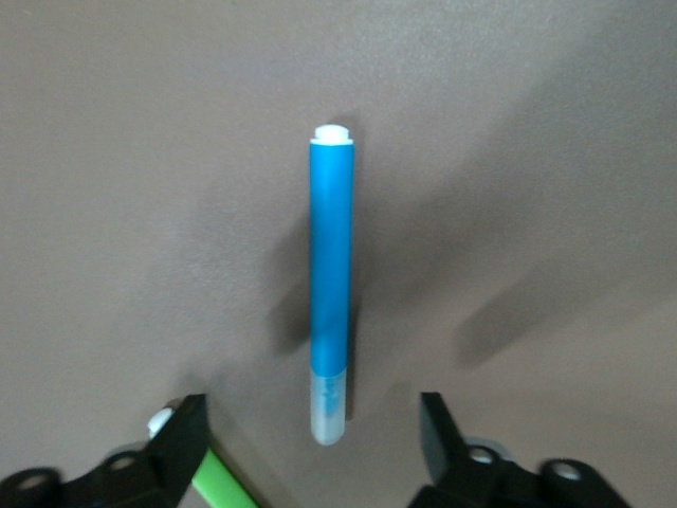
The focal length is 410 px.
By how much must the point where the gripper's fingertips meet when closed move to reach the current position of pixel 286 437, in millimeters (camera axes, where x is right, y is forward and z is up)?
(-15, 30, -27)

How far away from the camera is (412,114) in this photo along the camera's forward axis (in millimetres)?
144

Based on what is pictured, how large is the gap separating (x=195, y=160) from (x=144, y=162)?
0.021 metres

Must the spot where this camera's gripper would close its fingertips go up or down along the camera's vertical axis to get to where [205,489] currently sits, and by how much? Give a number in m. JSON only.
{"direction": "down", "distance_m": 0.051}

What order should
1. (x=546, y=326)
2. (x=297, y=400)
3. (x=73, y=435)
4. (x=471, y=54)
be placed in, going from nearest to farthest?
(x=471, y=54) → (x=546, y=326) → (x=297, y=400) → (x=73, y=435)

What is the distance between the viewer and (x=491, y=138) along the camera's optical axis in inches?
5.63

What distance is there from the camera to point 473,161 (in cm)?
14.6

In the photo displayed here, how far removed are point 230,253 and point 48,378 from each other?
12.0cm

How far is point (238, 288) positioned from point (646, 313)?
16.2 centimetres

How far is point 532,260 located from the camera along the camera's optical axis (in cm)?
15.5

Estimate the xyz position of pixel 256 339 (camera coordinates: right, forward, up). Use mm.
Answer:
(-37, 179, -36)

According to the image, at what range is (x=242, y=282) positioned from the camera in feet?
0.561

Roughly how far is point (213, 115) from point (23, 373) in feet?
0.532

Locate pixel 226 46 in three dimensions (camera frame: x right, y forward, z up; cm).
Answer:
(-4.0, 14.3, 7.4)

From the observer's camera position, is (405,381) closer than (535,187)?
No

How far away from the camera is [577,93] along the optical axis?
0.136 meters

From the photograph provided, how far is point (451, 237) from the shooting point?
156mm

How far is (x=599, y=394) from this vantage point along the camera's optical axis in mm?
169

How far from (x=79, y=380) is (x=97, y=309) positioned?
0.139ft

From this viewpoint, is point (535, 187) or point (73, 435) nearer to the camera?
point (535, 187)

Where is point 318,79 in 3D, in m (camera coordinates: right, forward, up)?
(-0.008, 0.143, 0.062)

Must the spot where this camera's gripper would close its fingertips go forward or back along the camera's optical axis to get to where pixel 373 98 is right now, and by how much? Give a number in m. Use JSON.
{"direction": "back", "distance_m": 0.020}

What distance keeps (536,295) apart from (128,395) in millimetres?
190

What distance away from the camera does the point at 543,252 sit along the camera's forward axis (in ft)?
0.503

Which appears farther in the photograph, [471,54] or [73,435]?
[73,435]

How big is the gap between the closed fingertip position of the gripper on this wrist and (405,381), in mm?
42

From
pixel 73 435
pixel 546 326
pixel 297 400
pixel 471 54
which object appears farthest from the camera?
pixel 73 435
